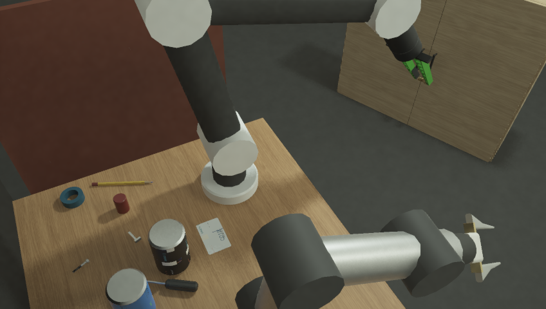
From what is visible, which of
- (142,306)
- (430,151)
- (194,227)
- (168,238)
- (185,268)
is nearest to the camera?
(142,306)

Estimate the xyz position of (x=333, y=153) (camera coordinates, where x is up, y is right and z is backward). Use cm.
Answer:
(0.5, 29.5, -224.4)

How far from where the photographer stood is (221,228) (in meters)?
1.056

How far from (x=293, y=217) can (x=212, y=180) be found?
1.621 ft

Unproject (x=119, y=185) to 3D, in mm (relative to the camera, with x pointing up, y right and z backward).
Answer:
(-76, -382, -1139)

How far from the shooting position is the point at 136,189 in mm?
1132

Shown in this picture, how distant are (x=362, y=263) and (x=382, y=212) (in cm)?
139.1

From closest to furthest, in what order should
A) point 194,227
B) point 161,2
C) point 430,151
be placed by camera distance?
point 161,2 → point 194,227 → point 430,151

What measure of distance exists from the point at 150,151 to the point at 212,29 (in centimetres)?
49.4

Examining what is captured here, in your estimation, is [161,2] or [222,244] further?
[222,244]

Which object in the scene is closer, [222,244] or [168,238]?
[168,238]

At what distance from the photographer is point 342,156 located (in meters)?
2.230

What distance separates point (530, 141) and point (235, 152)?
1.925 metres

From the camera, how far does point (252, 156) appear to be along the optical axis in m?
1.025

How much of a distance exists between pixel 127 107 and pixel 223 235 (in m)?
0.628

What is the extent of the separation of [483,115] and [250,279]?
1.567 m

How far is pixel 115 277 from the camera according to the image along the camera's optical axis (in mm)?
848

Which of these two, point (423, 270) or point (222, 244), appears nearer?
point (423, 270)

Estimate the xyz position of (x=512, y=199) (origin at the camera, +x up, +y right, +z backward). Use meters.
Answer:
(-0.205, 1.082, -2.067)

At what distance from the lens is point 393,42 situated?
1019 millimetres

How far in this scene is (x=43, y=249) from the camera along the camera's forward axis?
39.81 inches

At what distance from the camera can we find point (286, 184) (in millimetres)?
1153

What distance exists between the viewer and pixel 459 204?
204.3 centimetres
